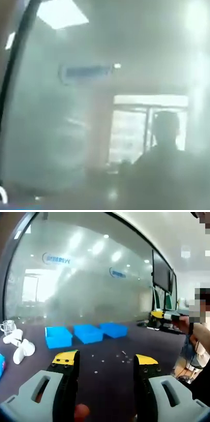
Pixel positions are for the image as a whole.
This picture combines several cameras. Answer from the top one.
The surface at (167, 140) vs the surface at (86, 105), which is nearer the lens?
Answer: The surface at (167, 140)
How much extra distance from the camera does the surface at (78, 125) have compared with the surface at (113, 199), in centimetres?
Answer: 11.4 centimetres
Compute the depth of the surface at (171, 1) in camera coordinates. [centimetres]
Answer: 75.9 centimetres
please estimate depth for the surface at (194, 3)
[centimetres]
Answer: 72.1 centimetres
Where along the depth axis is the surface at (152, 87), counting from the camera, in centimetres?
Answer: 69.9 centimetres
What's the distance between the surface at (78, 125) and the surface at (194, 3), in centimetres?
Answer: 62.8 centimetres
